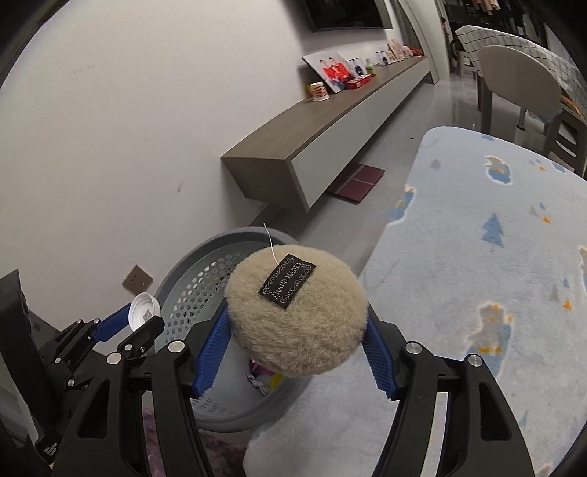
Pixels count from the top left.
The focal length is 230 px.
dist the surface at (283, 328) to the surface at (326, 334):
2 cm
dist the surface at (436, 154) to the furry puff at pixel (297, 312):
38 cm
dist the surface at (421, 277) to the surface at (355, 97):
86 cm
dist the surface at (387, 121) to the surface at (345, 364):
163 cm
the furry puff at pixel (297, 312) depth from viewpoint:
9 cm
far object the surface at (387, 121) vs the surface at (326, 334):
the surface at (387, 121)
